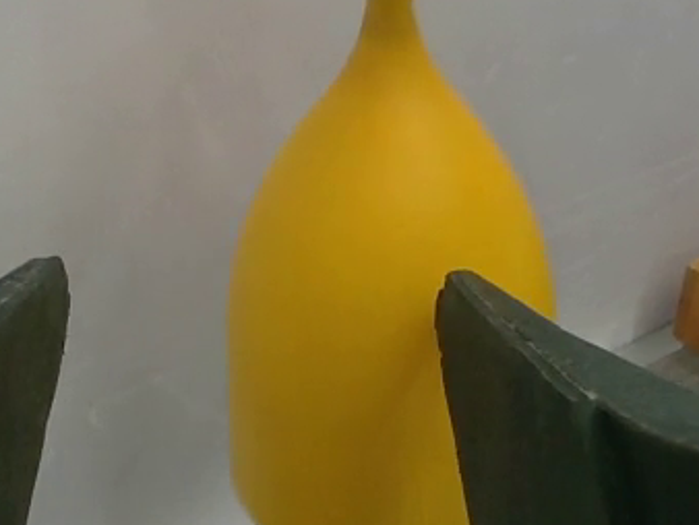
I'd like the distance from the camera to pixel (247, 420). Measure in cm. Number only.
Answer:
16.4
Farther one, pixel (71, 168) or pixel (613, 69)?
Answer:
pixel (613, 69)
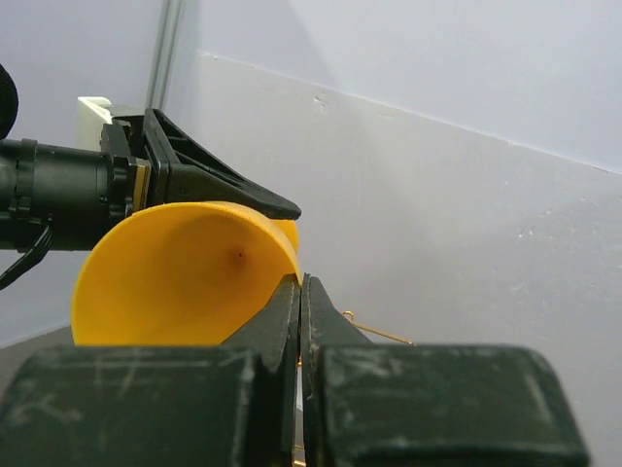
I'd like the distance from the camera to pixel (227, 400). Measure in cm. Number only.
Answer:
3.3
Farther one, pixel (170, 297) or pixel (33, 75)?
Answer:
pixel (33, 75)
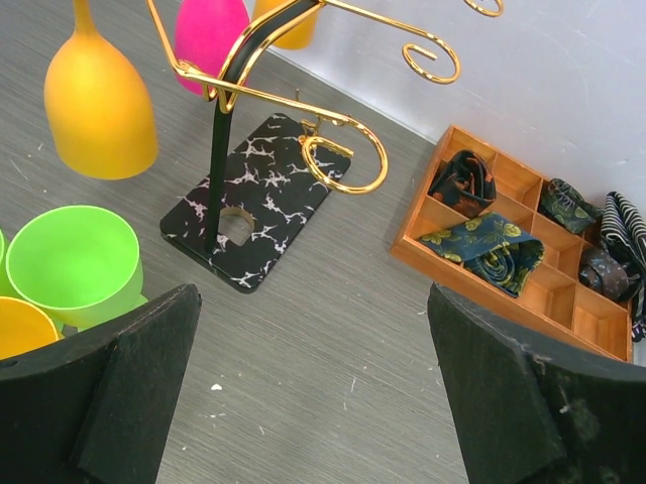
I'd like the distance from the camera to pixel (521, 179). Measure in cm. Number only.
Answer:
66.0
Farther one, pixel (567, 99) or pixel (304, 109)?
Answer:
pixel (567, 99)
